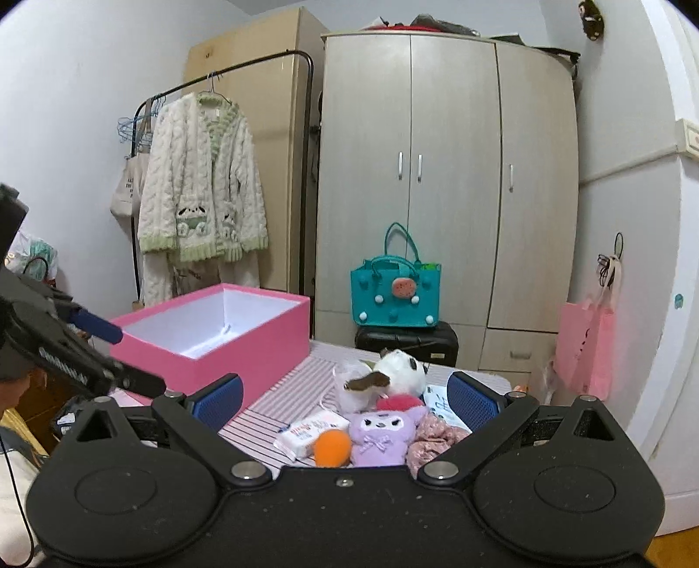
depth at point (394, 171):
1.111 m.
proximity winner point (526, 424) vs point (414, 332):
Point (526, 424).
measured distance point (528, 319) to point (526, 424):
1.263 m.
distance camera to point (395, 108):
1.044 m.
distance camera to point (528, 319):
1.143 m.
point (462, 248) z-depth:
1.133 m.
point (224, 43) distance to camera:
1.244 m.
